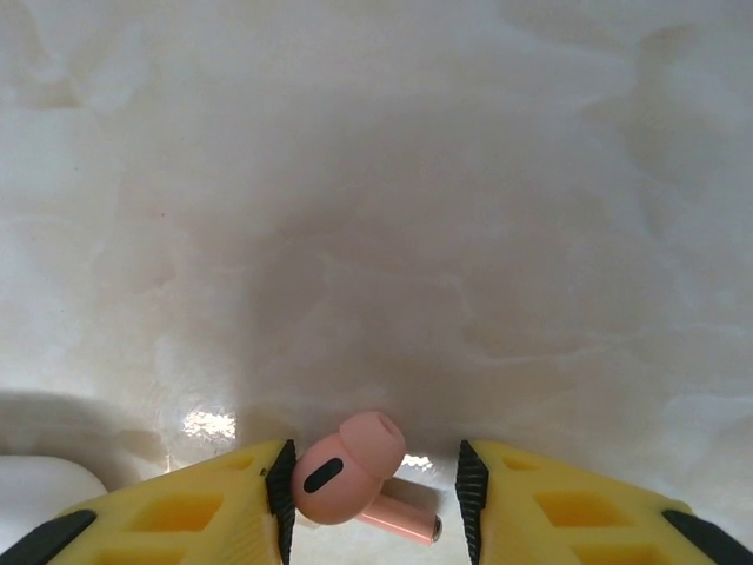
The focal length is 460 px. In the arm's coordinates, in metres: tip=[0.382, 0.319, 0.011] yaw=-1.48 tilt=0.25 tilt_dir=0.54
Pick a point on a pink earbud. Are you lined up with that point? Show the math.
Pink earbud: pixel (344, 470)
Spot straight below the gripper: (379, 462)
Offset right in the image ≈ -0.006 m
Offset up in the image ≈ 0.004 m
Image right, in the arm's axes = (cos(yaw), sin(yaw)) = (cos(-1.48), sin(-1.48)) = (0.091, -0.996)
Image up, in the arm's axes = (-sin(yaw), cos(yaw)) = (0.996, 0.091)
Move = offset right × image right + offset up × image up = -0.006 × (0.091, -0.996) + 0.004 × (0.996, 0.091) = (0.003, 0.006) m
New position = tip + move = (0.382, 0.319) + (0.003, 0.006) = (0.385, 0.325) m
Distance to move = √(0.003² + 0.006²) = 0.007 m
Lined up (within 0.02 m)? 0.007 < 0.02, so yes
